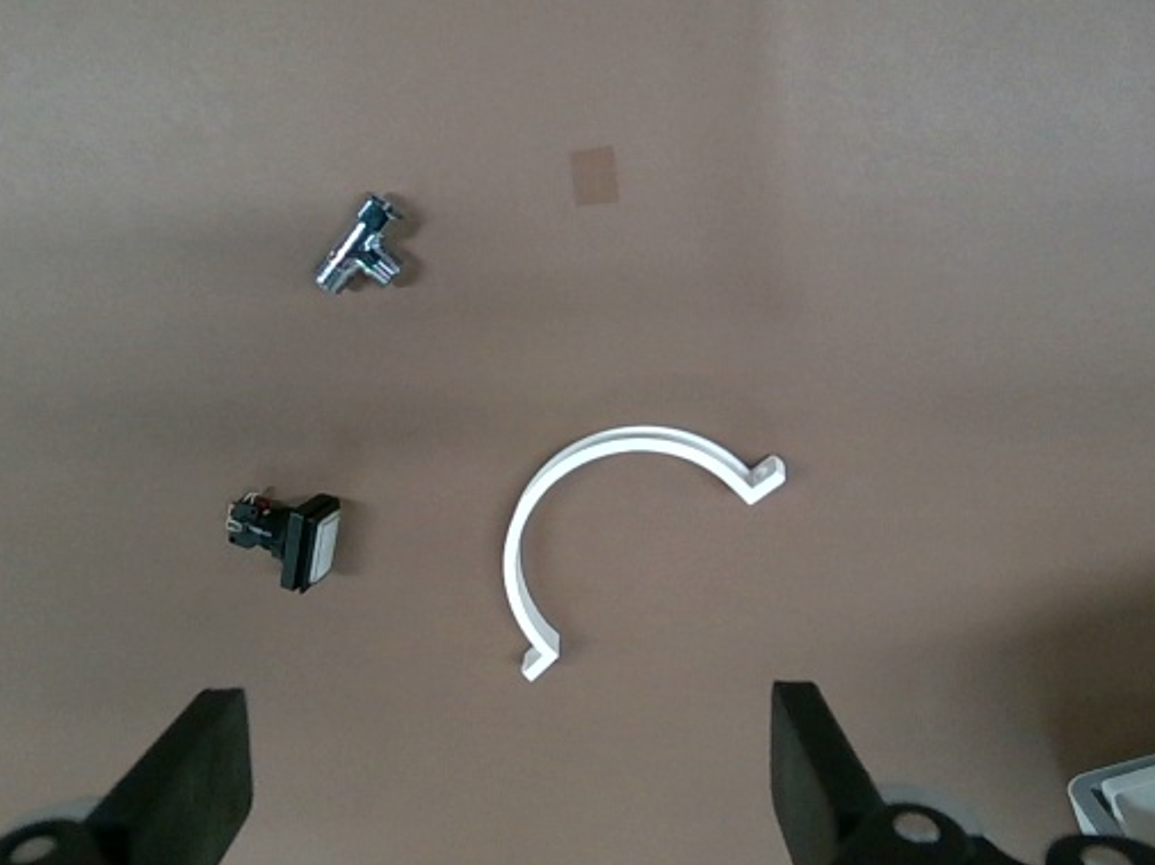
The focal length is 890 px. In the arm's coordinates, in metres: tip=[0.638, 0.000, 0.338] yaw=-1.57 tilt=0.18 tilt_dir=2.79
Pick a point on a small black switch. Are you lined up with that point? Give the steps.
Small black switch: pixel (291, 535)
Going straight down, the gripper lands at: (590, 321)
Error right in the picture ≈ -0.173 m
Error up in the picture ≈ -0.119 m
Picture right, in the arm's axes = (cos(yaw), sin(yaw)) = (cos(-1.57), sin(-1.57)) = (0.001, -1.000)
Picture up, in the arm's axes = (-sin(yaw), cos(yaw)) = (1.000, 0.001)
Move = error right × picture right + error up × picture up = -0.173 × (0.001, -1.000) + (-0.119) × (1.000, 0.001) = (-0.119, 0.173) m
New position = tip + move = (0.638, 0.000) + (-0.119, 0.173) = (0.519, 0.173) m
Length of the move = √((-0.119)² + 0.173²) = 0.210 m
Lined up (within 0.02 m)? 0.210 ≥ 0.02, so no
